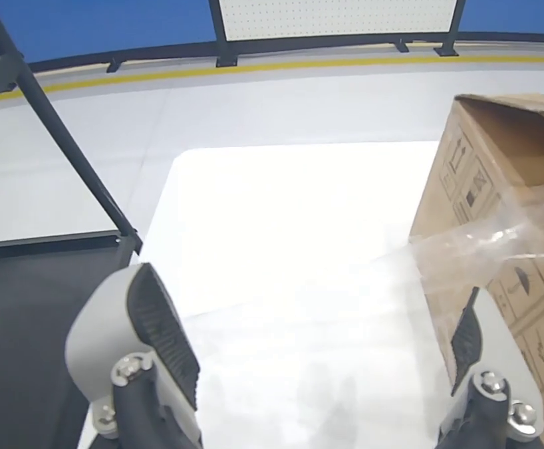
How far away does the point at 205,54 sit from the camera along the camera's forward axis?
221.8 centimetres

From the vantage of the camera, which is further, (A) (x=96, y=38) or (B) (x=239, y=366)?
(A) (x=96, y=38)

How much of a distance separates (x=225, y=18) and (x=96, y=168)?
4.052 feet

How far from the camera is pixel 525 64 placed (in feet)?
6.491

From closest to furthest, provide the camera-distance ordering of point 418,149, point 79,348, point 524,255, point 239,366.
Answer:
point 79,348 < point 524,255 < point 239,366 < point 418,149

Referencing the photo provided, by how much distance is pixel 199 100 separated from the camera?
1.906 m

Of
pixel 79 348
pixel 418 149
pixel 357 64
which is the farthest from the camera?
pixel 357 64

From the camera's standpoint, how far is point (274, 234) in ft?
1.238

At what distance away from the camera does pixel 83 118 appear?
187.8 cm

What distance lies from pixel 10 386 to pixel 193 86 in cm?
185.1

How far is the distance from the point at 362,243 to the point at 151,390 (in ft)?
1.024

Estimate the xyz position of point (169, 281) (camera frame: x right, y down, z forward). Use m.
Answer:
(-0.108, 0.061, 0.346)

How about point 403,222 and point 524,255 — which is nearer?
point 524,255

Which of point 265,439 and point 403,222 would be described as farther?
point 403,222

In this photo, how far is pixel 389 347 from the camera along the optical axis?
10.52 inches

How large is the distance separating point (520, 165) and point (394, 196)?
0.742 feet

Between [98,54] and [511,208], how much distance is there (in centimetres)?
255.8

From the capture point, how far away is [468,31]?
207.6 centimetres

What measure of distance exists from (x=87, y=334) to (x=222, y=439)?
0.686 feet

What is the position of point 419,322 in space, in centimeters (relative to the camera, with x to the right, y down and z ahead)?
(14.1, 9.3, 28.0)

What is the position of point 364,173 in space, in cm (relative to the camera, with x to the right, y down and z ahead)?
(12.6, -7.0, 43.7)

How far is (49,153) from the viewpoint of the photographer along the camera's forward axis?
1598mm

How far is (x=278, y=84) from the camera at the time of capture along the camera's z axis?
1.979 metres
